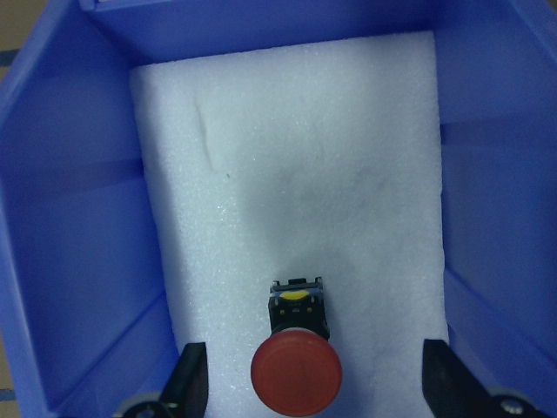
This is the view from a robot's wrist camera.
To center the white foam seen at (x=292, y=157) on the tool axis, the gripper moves 0.6 centimetres left and 7.9 centimetres up.
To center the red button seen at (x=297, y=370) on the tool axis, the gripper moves 0.6 centimetres left and 0.9 centimetres down.
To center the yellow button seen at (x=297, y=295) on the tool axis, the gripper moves 0.5 centimetres left and 0.9 centimetres up.
